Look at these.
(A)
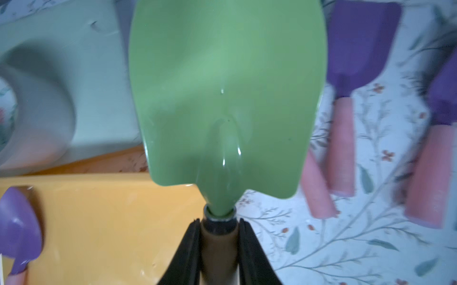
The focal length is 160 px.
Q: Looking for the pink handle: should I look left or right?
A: right
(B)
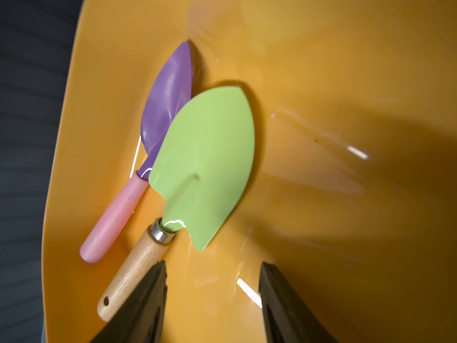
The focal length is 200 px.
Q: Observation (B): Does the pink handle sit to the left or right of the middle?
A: left
